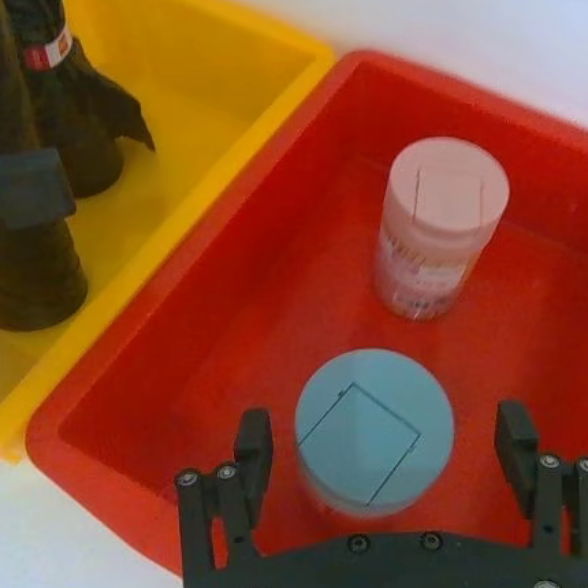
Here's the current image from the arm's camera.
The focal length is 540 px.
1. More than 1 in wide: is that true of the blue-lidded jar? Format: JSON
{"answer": true}
